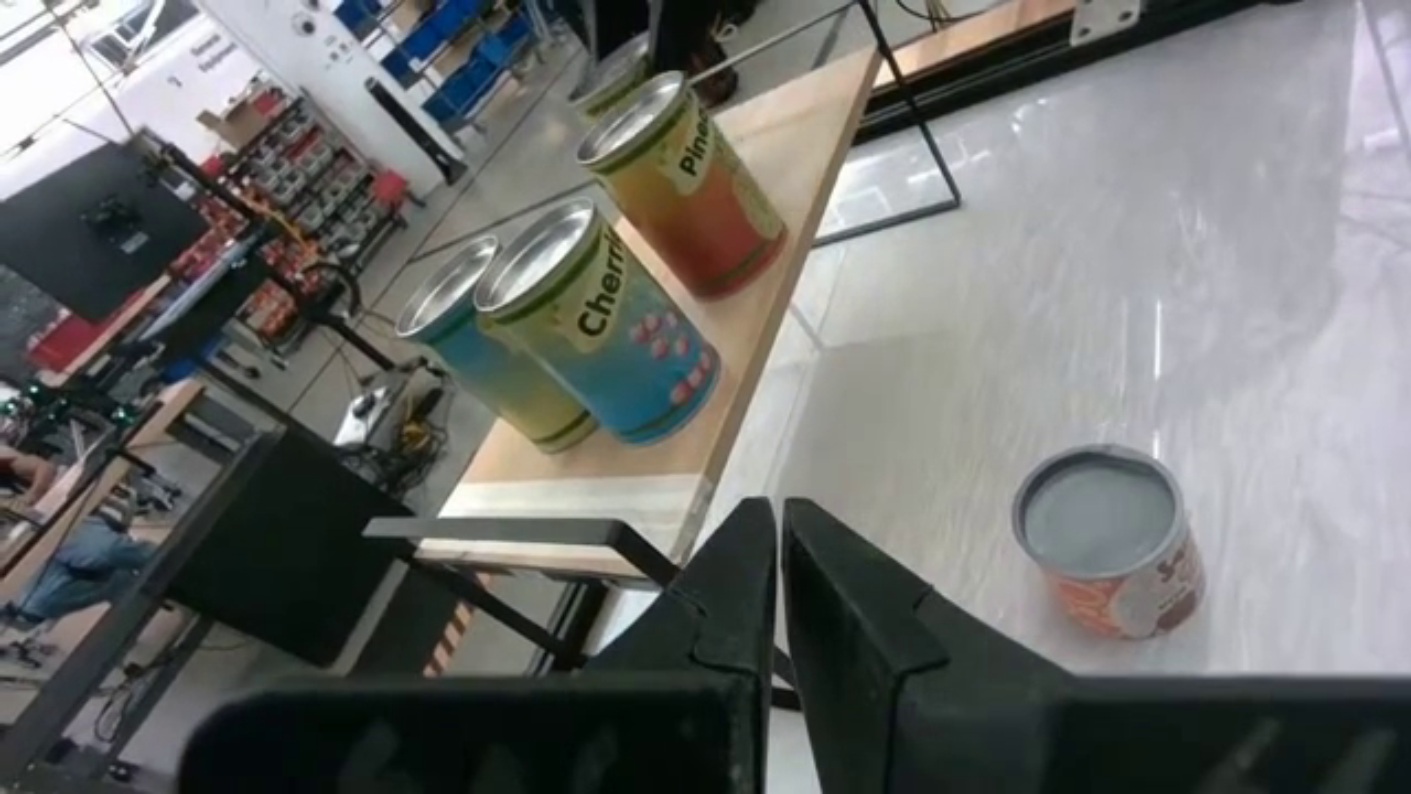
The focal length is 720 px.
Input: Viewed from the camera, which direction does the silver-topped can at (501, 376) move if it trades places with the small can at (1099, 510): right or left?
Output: right
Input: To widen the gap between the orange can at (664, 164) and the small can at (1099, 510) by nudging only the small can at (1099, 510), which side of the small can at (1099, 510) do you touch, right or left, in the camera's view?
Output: left
